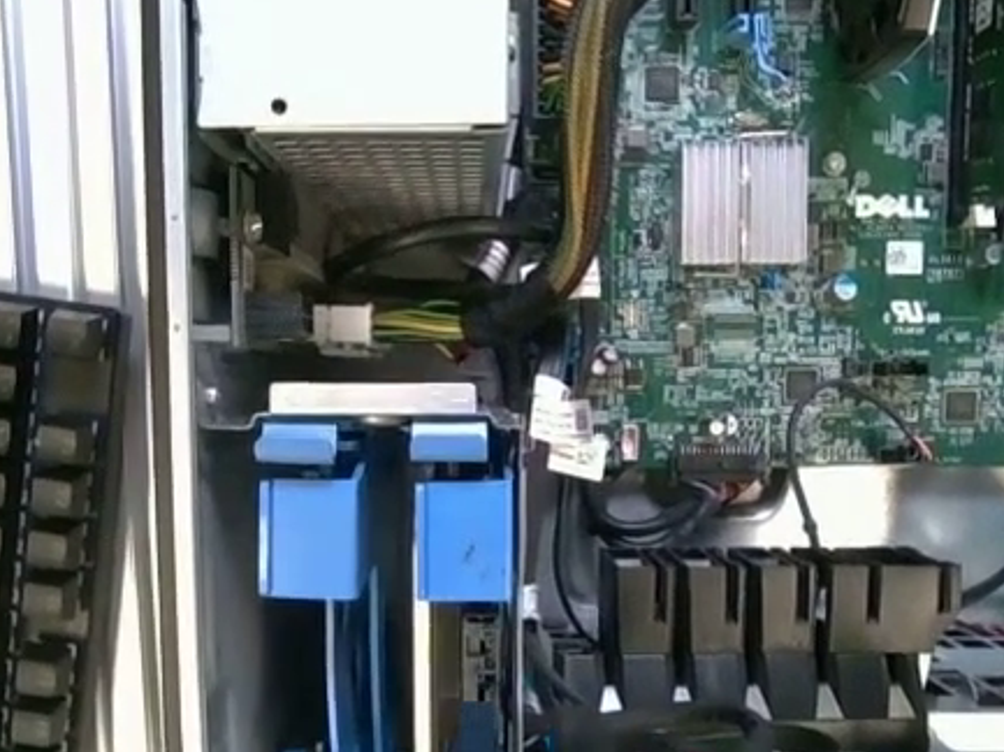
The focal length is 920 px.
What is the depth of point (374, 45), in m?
0.180
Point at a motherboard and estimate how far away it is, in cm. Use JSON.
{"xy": [870, 70], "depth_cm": 28.2}
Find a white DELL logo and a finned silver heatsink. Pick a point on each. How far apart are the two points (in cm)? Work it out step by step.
White DELL logo: at (870, 207), depth ≈ 32.4 cm
Finned silver heatsink: at (743, 186), depth ≈ 31.8 cm
Gap across the image ≈ 4.8 cm
Depth gap = 32.4 - 31.8 = 0.6 cm
Straight-line distance = √(gap across the image² + depth gap²) = √(4.8² + 0.6²) = 4.8 cm
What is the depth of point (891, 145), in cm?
32.2
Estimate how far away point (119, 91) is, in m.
0.350
